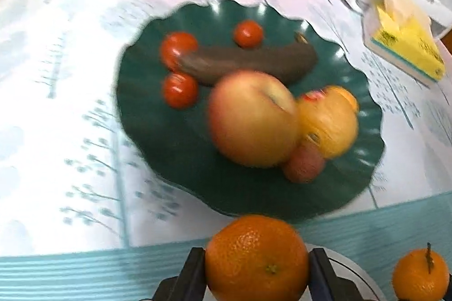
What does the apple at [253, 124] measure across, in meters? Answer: Looks like 0.057 meters.
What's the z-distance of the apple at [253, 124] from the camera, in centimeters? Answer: Approximately 15.5 centimeters.
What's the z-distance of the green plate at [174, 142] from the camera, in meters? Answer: 0.186 meters from the camera.
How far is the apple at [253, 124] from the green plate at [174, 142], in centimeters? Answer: Around 6.4 centimeters.
